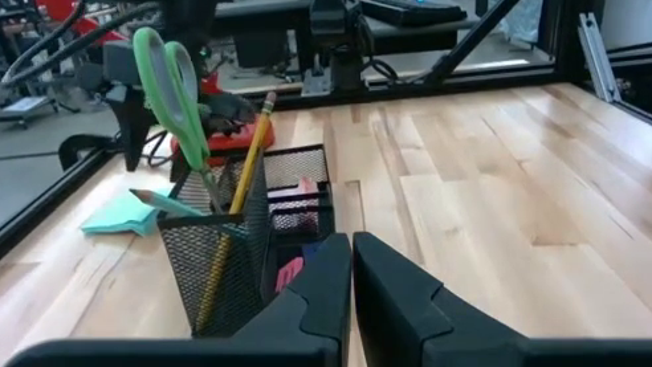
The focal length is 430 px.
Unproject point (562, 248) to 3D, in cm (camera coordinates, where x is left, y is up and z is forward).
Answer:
(-19.1, -5.3, 35.3)

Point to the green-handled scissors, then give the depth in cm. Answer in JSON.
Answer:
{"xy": [175, 86], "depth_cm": 29.4}

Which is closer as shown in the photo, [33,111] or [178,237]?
[178,237]

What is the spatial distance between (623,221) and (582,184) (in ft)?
0.21

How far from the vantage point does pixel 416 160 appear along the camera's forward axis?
0.51m

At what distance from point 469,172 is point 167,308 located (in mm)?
330

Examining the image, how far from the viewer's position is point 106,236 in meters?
0.43

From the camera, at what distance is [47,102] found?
11.215 feet

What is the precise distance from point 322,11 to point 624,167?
0.45 metres

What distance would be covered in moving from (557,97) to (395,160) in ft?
0.99

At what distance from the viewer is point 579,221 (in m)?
0.38

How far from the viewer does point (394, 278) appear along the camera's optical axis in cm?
7.8

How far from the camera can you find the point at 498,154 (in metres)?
0.50

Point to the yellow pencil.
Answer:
(241, 179)

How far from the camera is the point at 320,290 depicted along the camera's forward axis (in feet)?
0.24

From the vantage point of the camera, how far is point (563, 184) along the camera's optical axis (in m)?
0.43

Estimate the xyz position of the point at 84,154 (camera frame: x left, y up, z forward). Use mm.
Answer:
(353, 43, 610)

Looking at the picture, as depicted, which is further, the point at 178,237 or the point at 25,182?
the point at 25,182

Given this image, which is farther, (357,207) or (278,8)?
(278,8)
